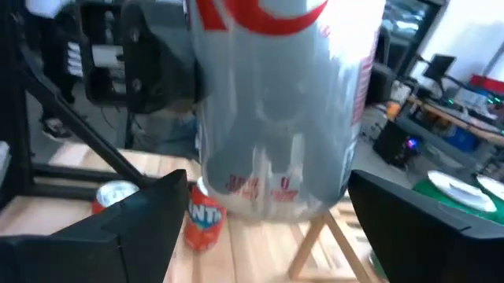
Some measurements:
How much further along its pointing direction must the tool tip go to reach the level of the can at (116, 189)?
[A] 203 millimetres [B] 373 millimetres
[A] 203 millimetres
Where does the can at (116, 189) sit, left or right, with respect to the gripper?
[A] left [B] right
[A] left
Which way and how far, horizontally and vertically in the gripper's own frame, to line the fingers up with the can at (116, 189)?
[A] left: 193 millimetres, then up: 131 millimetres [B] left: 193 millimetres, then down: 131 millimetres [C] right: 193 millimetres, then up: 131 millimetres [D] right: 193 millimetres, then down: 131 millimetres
[B] left: 193 millimetres, then down: 131 millimetres
